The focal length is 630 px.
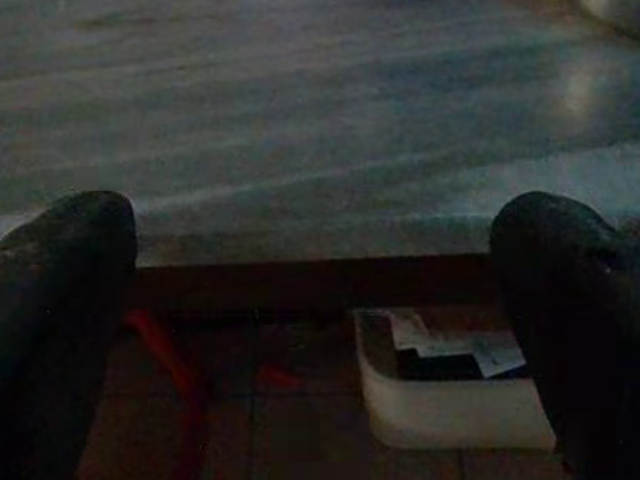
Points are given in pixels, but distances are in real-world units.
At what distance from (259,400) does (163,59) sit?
2.433ft

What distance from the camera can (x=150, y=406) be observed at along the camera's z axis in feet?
2.907

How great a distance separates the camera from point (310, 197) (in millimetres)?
173

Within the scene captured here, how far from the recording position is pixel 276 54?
22.1 cm

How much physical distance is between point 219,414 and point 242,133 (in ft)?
2.508

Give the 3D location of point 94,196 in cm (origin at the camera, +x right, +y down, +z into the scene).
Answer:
(-3.5, -0.7, 9.4)

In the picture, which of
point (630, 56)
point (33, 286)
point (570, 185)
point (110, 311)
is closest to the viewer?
point (33, 286)

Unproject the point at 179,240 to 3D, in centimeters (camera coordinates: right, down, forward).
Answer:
(-3.9, 0.0, 17.2)

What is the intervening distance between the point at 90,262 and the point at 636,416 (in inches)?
2.52

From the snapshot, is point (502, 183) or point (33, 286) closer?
point (33, 286)

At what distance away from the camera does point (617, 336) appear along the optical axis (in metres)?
0.070

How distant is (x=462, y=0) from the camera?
9.27 inches

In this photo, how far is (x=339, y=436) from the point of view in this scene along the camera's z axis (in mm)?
878

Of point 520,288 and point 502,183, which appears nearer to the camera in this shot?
point 520,288

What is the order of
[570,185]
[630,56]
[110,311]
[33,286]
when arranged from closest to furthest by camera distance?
1. [33,286]
2. [110,311]
3. [570,185]
4. [630,56]

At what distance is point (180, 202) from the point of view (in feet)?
0.573

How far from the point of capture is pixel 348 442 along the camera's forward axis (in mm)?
874

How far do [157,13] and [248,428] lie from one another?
0.728m

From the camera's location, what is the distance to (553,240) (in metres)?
0.085

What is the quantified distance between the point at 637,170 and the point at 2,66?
0.217 metres

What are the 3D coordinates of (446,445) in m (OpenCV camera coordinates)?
(0.165, 0.269, 0.871)

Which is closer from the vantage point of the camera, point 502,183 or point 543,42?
point 502,183

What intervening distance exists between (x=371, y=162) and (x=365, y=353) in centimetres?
59.3
